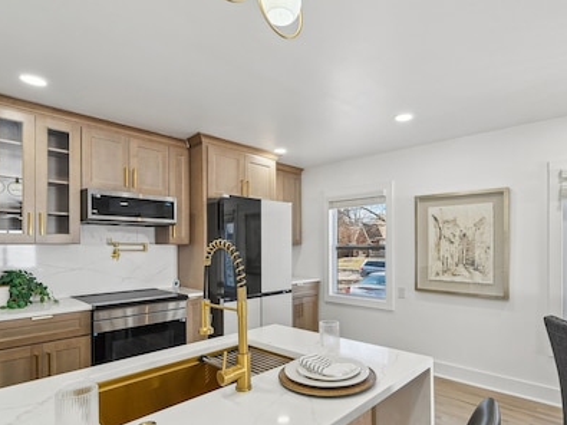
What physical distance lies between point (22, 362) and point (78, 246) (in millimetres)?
1058

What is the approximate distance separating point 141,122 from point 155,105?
44 centimetres

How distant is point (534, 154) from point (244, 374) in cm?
312

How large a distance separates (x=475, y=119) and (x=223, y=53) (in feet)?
7.14

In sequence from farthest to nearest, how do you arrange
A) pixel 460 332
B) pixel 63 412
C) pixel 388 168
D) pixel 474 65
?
pixel 388 168 → pixel 460 332 → pixel 474 65 → pixel 63 412

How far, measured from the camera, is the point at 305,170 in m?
4.84

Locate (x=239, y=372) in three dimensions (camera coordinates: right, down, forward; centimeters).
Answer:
(-14, 52, 112)

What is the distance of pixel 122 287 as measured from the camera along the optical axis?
3.31m

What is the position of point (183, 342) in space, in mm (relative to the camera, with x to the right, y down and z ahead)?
(-858, 1130, 3042)

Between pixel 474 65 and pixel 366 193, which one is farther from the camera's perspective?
pixel 366 193

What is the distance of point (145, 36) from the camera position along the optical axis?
6.17 ft

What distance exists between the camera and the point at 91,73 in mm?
2284

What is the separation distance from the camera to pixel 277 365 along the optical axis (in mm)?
1515

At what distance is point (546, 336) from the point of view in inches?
111

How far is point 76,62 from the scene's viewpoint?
7.04ft

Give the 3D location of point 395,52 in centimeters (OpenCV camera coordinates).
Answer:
(61, -85, 198)

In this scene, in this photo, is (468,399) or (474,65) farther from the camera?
(468,399)

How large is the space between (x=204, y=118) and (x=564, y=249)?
312 cm

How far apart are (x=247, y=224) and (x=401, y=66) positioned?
1929 mm

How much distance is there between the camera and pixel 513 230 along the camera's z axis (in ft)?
10.1

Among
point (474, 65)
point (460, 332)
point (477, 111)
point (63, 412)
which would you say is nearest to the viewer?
point (63, 412)

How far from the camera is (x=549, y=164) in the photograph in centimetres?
294
